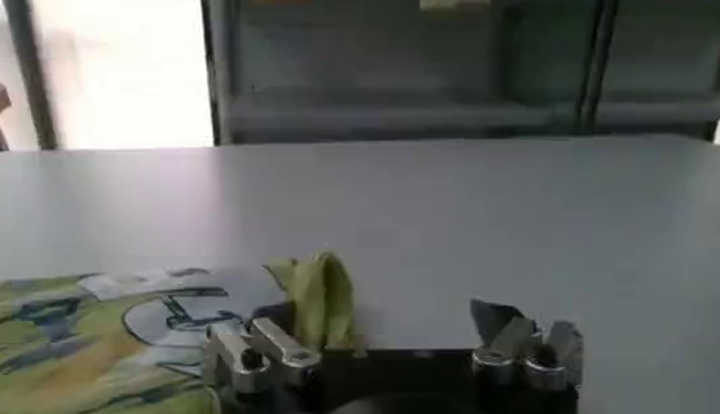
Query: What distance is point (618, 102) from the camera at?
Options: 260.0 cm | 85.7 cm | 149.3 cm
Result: 149.3 cm
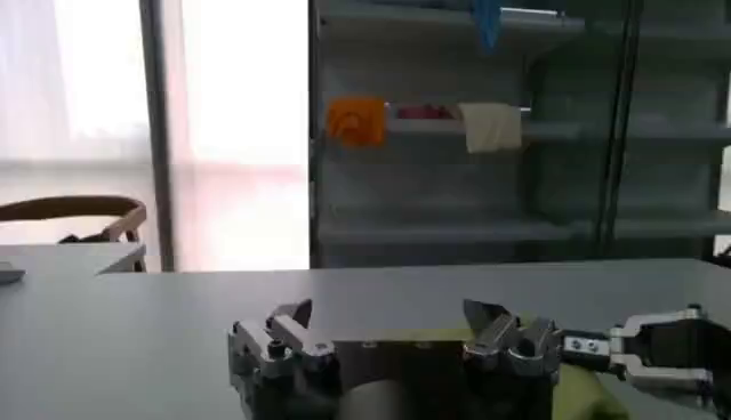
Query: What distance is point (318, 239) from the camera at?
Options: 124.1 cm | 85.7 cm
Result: 124.1 cm
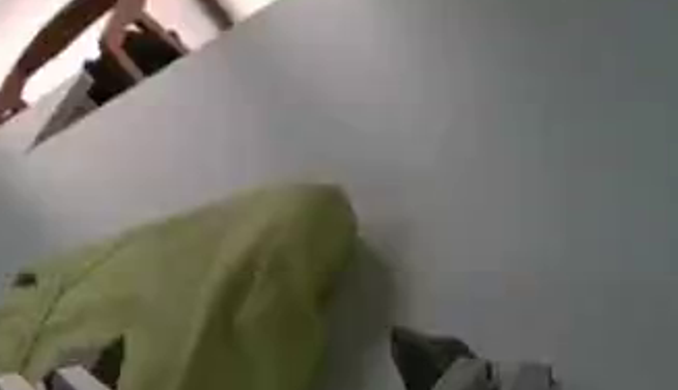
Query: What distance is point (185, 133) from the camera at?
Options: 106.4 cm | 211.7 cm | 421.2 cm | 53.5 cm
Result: 53.5 cm
